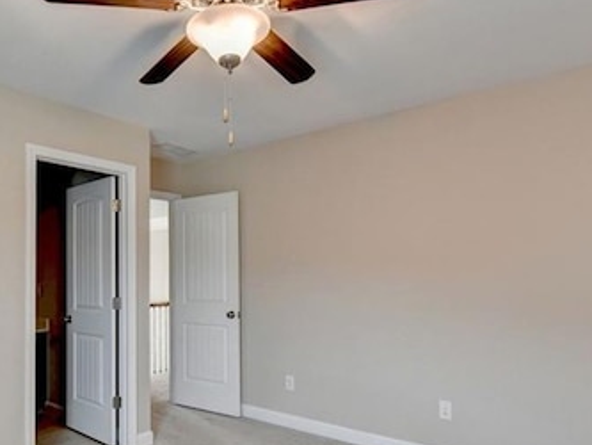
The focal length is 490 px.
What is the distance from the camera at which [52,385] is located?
4151mm

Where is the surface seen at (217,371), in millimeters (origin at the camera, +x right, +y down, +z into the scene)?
(-703, 1322, 4229)

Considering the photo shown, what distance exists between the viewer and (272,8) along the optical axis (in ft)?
5.72

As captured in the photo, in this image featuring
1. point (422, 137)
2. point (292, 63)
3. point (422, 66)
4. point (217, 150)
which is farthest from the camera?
point (217, 150)

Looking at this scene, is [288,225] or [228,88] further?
[288,225]

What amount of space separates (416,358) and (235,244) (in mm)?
1731

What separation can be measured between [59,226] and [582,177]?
3755 millimetres

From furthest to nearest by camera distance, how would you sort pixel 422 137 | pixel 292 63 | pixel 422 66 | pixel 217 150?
pixel 217 150 → pixel 422 137 → pixel 422 66 → pixel 292 63

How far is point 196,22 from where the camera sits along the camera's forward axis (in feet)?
5.54

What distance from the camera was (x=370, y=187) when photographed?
3.73 metres

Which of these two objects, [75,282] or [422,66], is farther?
[75,282]

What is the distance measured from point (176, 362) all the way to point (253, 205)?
165 cm

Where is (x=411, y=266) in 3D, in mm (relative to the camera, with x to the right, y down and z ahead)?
(750, 310, 3518)

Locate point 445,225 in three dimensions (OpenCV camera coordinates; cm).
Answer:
(93, 4, 343)

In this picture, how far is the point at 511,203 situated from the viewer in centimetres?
322

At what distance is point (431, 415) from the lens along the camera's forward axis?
335 cm

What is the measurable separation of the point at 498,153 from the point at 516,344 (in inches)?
44.8

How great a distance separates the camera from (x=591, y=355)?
9.61 feet

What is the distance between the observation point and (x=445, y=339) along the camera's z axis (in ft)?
11.0

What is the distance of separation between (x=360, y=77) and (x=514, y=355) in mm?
1855

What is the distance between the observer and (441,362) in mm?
3348

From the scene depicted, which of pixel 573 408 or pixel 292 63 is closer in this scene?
pixel 292 63

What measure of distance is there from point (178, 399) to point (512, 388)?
9.10 ft
